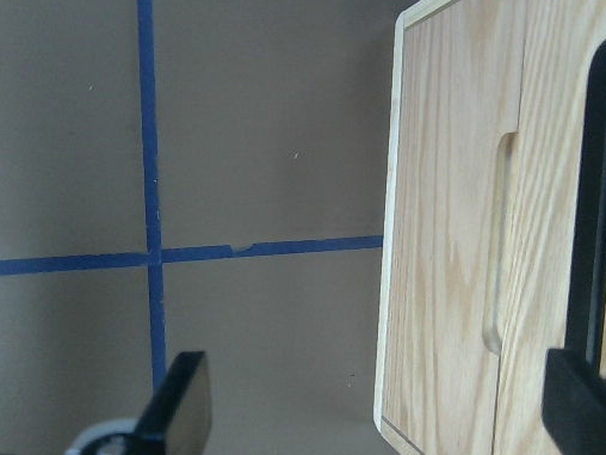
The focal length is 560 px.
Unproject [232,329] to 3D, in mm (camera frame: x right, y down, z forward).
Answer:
(-52, 75, 417)

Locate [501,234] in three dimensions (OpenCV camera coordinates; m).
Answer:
(0.110, 0.004, 0.302)

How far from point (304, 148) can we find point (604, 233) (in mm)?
258

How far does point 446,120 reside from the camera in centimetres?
35.8

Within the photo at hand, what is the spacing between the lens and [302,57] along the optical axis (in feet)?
1.359

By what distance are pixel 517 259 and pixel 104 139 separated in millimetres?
273

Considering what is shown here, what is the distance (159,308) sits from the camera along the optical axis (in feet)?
1.315

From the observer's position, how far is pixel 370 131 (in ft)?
1.423

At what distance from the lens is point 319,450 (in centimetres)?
44.5

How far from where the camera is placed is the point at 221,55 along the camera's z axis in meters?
0.398

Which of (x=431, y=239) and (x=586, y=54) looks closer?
(x=586, y=54)

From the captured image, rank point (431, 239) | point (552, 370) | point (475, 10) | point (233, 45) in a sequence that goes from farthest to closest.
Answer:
point (233, 45) > point (431, 239) > point (475, 10) > point (552, 370)

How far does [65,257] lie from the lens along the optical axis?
0.381 metres

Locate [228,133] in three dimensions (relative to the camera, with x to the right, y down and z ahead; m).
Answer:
(-0.053, -0.067, 0.404)

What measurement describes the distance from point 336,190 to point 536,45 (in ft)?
0.626

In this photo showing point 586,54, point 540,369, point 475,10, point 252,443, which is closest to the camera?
point 586,54

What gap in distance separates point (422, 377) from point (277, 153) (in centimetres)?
19.1

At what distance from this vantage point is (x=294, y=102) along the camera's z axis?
0.415 metres

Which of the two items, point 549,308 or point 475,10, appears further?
point 475,10

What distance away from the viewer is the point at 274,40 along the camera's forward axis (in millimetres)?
408

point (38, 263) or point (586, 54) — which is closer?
point (586, 54)

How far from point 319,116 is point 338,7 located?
0.082m

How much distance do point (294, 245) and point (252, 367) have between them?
9.7 cm
